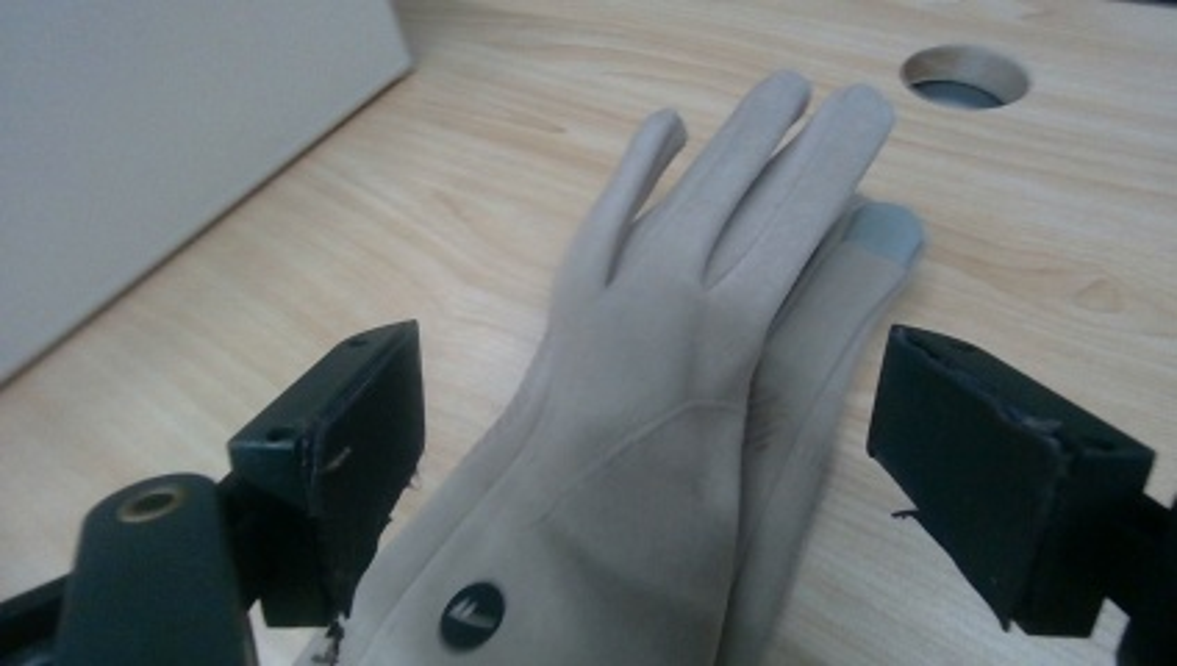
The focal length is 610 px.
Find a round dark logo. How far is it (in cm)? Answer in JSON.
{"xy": [473, 617], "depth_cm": 12.5}
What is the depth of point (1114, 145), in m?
0.225
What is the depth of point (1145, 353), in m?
0.173
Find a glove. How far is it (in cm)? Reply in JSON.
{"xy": [581, 514], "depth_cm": 13.3}
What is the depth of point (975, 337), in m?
0.183
